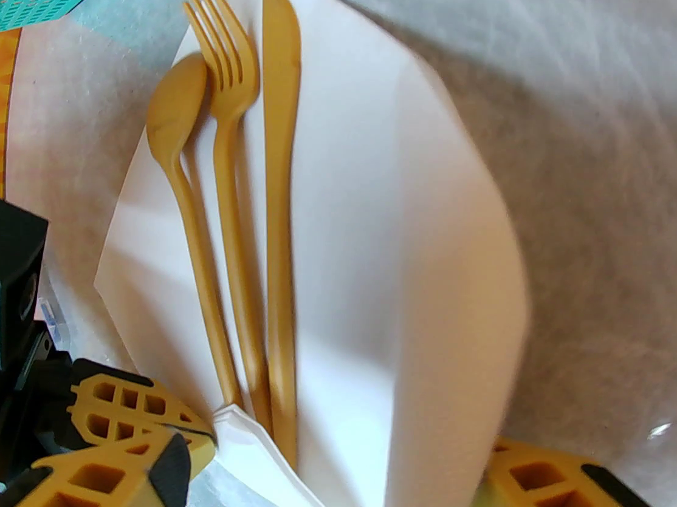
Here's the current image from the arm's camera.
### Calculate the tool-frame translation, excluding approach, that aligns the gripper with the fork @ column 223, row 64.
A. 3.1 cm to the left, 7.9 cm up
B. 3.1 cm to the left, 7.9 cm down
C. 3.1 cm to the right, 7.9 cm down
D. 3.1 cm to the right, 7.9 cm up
A.

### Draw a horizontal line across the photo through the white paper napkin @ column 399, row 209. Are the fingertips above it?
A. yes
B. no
B.

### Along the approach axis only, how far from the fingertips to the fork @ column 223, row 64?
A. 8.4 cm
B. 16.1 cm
A.

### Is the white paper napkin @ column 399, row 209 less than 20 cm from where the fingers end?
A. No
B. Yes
B.

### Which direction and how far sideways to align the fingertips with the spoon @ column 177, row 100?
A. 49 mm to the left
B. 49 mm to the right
A.

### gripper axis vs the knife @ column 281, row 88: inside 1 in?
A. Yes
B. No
B.

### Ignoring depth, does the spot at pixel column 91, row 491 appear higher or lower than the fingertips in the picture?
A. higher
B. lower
B.

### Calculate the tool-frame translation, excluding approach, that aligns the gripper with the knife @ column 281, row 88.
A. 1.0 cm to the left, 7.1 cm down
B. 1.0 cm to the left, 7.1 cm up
B.

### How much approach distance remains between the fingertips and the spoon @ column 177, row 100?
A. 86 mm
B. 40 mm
A.

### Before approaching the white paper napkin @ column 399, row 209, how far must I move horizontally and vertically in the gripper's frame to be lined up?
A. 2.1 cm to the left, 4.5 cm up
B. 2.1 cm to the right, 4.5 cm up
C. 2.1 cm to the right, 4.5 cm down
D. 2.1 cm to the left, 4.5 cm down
B.

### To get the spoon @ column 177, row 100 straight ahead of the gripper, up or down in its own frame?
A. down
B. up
B.

